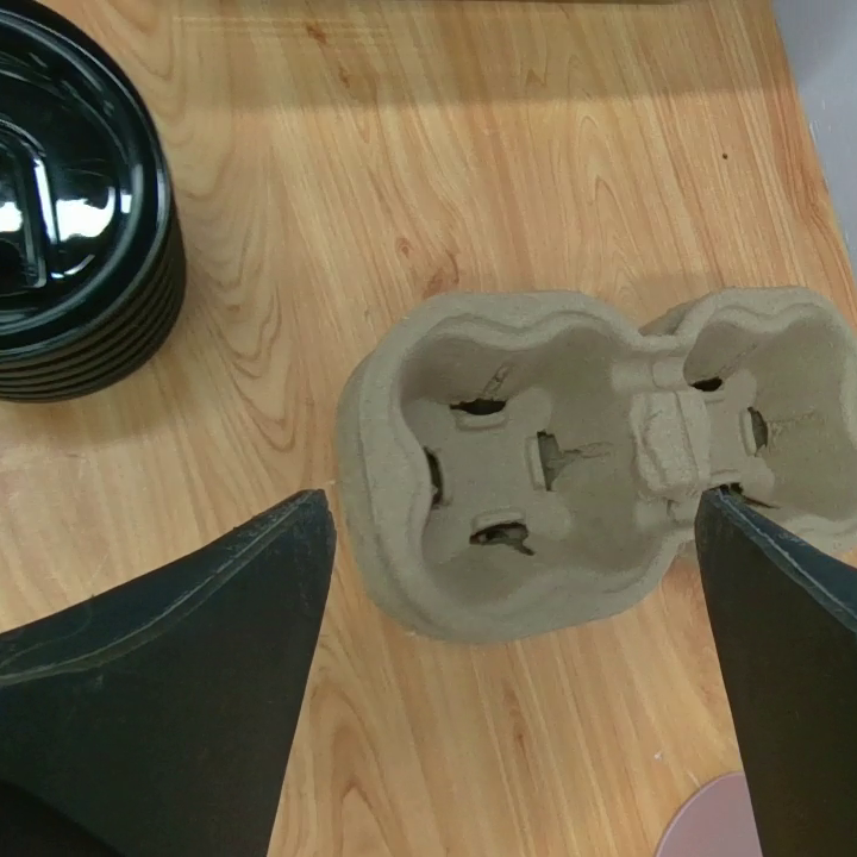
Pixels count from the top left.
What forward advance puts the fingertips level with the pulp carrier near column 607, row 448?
8.4 centimetres.
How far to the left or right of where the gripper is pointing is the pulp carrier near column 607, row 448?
Right 3.2 centimetres.
